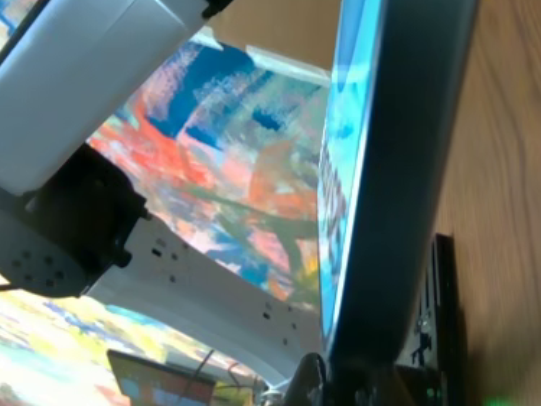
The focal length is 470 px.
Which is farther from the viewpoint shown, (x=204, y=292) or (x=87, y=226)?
(x=204, y=292)

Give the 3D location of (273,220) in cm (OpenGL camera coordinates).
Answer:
(1.2, -4.5, -121.0)

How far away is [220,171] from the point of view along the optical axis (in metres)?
1.114

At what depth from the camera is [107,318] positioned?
188.5 centimetres

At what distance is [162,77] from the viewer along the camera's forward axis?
95.1 centimetres

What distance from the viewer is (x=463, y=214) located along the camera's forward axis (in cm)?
55.1

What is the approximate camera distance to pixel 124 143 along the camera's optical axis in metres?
1.103

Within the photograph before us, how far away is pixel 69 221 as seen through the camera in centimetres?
32.9

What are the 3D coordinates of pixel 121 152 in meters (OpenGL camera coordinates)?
(-0.334, 0.115, -1.123)

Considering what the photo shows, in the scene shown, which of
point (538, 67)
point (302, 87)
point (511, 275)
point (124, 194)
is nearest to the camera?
point (124, 194)

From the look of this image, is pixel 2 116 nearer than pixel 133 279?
Yes

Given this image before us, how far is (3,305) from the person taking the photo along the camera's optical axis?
194.2 centimetres

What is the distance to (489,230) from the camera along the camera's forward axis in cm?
47.6

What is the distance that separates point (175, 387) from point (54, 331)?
55.1 centimetres

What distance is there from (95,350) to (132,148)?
1336 mm

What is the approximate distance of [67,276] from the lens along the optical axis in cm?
32.4

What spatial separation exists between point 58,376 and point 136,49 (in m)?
2.528

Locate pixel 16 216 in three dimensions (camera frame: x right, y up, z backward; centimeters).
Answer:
(-15.2, -0.8, -30.3)

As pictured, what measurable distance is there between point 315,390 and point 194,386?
2.052 metres

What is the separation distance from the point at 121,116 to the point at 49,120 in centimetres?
80.8

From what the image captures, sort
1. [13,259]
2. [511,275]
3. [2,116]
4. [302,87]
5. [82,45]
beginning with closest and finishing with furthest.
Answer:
[82,45] → [2,116] → [13,259] → [511,275] → [302,87]

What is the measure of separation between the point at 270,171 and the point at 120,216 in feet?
2.415
